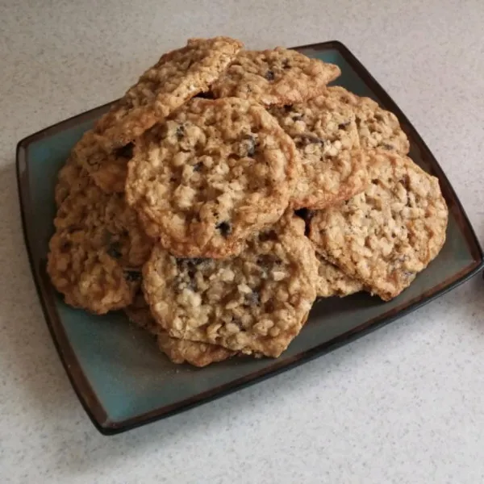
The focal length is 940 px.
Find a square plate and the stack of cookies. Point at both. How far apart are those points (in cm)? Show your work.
Square plate: at (136, 358), depth ≈ 45.9 cm
Stack of cookies: at (238, 202), depth ≈ 43.6 cm
Gap across the image ≈ 9.1 cm
Depth gap = 45.9 − 43.6 = 2.3 cm
Total distance = √(gap across the image² + depth gap²) = √(9.1² + 2.3²) = 9.4 cm
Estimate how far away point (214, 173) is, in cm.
44.2
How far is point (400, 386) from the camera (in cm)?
48.2
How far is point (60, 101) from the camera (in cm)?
59.6
